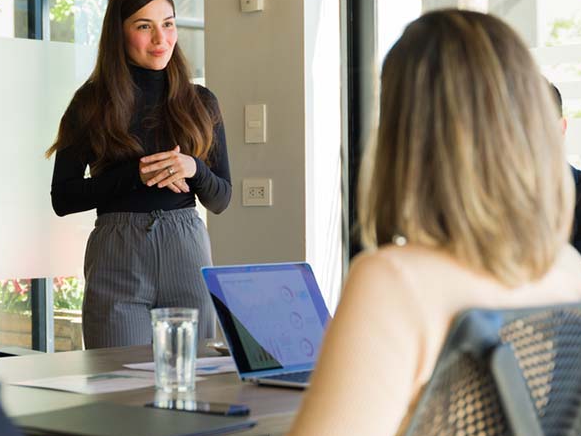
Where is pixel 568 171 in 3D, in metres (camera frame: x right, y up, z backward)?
(0.31, 0.05, -1.44)

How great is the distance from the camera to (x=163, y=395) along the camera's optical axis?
6.63ft

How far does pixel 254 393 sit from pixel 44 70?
292 centimetres

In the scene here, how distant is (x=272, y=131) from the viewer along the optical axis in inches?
178

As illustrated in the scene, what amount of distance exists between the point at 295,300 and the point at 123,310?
921mm

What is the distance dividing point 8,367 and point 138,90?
136 centimetres

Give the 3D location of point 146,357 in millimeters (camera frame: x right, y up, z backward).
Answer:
(-296, -287, -2586)

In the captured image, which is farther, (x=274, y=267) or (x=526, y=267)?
(x=274, y=267)

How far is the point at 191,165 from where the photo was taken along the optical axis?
11.2ft

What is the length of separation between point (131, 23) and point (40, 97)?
1260 mm

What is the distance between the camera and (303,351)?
2428 mm

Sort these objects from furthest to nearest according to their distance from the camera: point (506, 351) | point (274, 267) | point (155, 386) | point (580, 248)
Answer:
1. point (580, 248)
2. point (274, 267)
3. point (155, 386)
4. point (506, 351)

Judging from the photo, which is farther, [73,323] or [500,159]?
[73,323]

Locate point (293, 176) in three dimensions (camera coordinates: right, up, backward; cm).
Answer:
(1, 15, -449)

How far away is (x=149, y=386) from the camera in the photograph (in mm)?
2144

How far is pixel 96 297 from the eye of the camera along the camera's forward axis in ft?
11.0

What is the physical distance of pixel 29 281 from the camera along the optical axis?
4702mm

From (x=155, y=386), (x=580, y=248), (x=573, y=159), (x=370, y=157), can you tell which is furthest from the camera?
(x=573, y=159)

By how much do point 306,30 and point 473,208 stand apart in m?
3.20

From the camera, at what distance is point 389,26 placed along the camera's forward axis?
4725 mm

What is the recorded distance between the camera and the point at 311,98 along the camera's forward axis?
4487 millimetres

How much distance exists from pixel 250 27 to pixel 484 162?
3312 mm

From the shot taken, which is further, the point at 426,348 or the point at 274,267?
the point at 274,267
